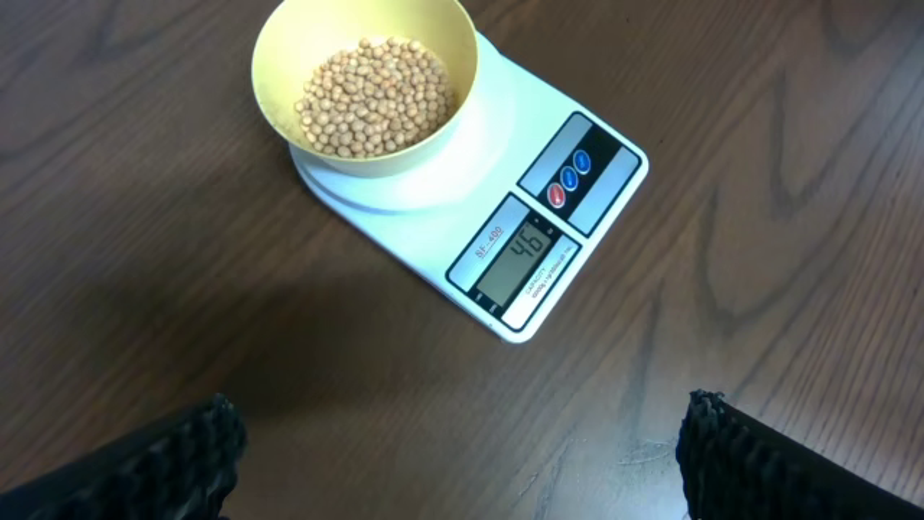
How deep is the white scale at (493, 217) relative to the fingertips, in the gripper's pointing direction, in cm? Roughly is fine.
19
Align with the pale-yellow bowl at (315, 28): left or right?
left
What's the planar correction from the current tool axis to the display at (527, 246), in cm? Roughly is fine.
right 4, down 4
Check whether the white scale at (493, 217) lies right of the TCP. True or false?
True
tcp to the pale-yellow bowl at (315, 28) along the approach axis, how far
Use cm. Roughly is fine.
23
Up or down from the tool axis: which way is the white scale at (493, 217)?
down
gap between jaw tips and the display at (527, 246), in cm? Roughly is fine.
19
